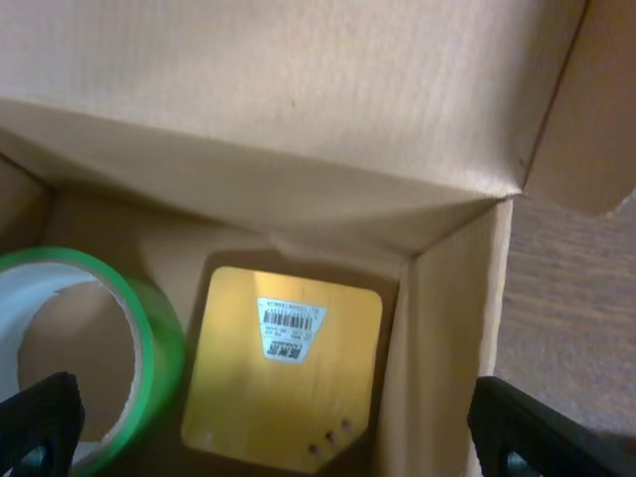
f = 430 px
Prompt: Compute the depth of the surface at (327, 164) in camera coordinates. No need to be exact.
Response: Roughly 0.12 m.

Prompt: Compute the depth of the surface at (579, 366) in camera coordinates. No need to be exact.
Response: Roughly 0.21 m.

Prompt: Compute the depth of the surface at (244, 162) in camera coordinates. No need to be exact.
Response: Roughly 0.13 m.

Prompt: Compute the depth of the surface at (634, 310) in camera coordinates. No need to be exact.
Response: Roughly 0.22 m.

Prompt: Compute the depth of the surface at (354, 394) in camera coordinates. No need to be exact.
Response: Roughly 0.19 m.

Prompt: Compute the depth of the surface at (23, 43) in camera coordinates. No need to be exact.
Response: Roughly 0.11 m.

